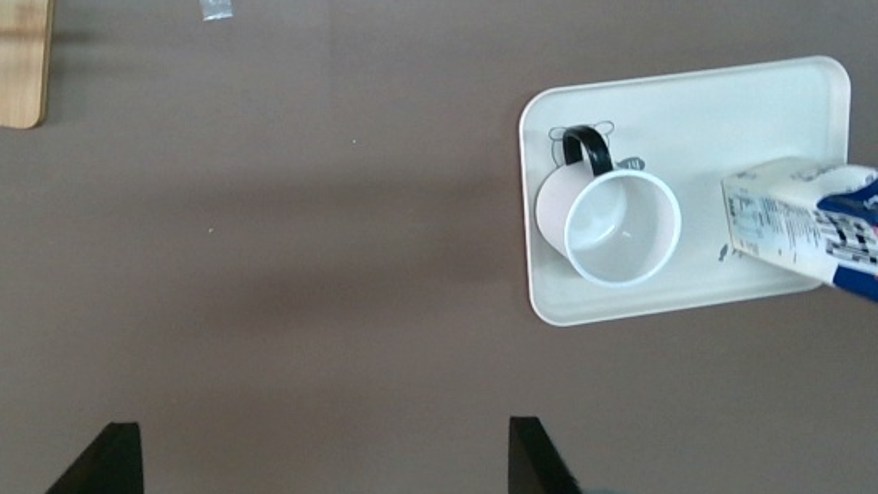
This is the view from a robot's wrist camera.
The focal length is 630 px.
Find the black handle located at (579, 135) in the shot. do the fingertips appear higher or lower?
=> lower
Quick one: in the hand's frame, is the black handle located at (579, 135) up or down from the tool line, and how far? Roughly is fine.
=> up 0.08 metres
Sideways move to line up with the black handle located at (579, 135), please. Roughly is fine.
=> right 0.18 metres
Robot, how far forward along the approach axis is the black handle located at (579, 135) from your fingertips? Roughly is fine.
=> 0.35 metres
